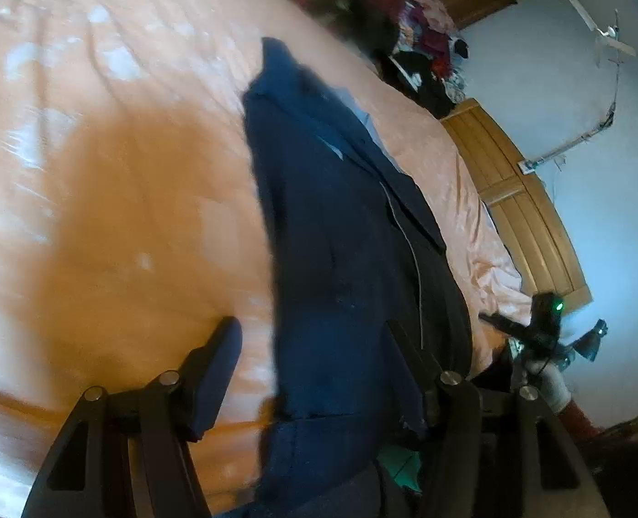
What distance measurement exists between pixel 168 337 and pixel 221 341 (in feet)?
0.07

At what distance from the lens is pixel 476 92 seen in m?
1.45

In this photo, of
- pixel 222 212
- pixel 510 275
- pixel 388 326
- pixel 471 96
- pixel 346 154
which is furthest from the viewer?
pixel 471 96

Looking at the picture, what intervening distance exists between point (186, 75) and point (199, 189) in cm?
11.4

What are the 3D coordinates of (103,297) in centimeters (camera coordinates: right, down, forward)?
(-7.5, 1.4, 7.7)

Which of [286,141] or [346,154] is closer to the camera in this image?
[286,141]

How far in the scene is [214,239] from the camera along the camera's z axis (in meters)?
0.13

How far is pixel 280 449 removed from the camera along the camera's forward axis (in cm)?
10.7

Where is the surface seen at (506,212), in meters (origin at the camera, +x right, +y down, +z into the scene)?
(0.972, -0.232, 1.212)

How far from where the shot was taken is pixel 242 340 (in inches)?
4.74

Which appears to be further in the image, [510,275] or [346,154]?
[510,275]

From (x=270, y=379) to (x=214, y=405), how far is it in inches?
1.92

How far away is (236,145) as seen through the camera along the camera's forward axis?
0.18 metres

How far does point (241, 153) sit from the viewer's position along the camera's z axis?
17.8cm

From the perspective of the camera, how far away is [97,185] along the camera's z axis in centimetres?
8.7

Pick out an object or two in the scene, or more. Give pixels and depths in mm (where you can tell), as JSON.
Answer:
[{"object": "dark blue garment", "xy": [340, 244]}, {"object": "orange bedspread", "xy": [103, 185], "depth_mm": 89}]

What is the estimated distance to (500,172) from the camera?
1.27 metres

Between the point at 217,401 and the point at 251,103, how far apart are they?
0.24 metres
